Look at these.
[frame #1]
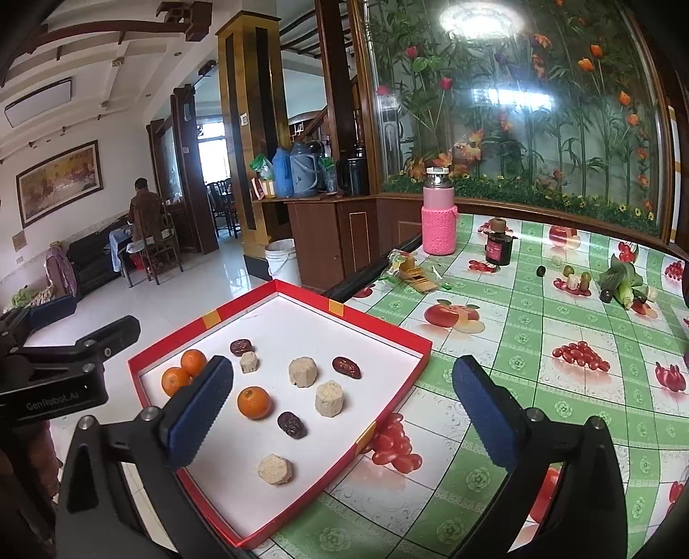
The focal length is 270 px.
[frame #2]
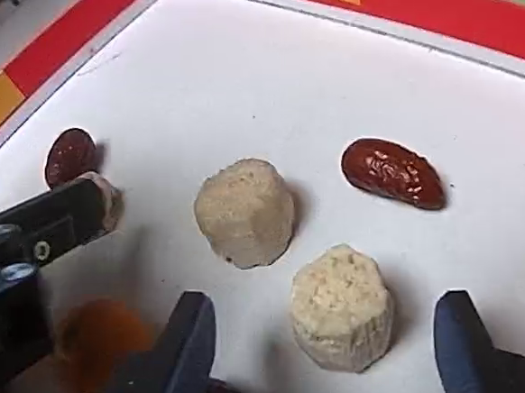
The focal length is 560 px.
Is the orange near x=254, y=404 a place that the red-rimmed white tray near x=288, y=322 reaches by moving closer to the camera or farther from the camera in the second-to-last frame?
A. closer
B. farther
A. closer
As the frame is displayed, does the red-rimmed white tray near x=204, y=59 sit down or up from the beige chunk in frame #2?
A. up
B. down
A. up
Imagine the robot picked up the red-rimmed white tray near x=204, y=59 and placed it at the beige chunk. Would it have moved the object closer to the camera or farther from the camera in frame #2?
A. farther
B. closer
B. closer
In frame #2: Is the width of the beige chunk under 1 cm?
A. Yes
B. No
B. No
